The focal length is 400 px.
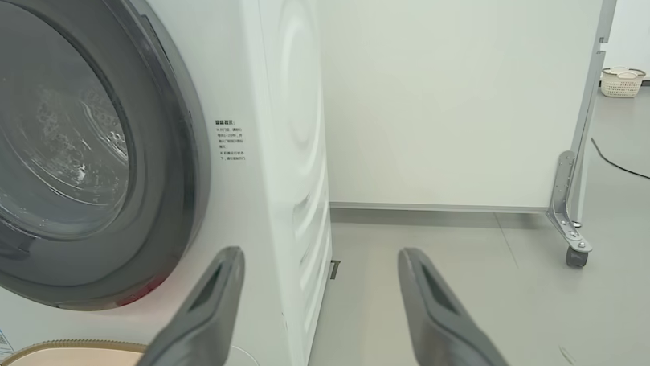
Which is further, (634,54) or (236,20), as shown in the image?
(634,54)

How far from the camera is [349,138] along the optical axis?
1034mm

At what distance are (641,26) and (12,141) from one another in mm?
3372

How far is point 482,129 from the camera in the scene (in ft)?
3.173

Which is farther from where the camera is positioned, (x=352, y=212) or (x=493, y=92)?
(x=352, y=212)

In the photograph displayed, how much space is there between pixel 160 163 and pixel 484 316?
0.669 metres

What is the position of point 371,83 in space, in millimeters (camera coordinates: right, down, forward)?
(105, -226, 977)

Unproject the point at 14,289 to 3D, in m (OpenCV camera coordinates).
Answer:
(-0.438, 0.146, 0.509)

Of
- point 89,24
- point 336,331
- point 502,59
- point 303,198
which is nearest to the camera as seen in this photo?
point 89,24

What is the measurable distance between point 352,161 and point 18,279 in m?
0.763

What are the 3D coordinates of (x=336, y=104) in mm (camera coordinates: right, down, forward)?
(24, -186, 1008)

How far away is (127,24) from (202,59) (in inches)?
2.81

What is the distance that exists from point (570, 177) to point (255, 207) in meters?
0.817

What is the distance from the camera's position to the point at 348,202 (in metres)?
1.102

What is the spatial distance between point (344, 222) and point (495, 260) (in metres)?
0.443

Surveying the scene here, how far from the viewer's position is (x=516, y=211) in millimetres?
1037

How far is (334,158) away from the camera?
1061 mm

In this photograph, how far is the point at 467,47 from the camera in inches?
35.90

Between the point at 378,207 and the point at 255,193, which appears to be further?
the point at 378,207

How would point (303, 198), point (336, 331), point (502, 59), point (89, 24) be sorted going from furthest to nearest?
1. point (502, 59)
2. point (336, 331)
3. point (303, 198)
4. point (89, 24)

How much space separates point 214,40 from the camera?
0.399 m

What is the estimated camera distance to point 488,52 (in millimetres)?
908

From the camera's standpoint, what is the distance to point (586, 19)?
0.855 m
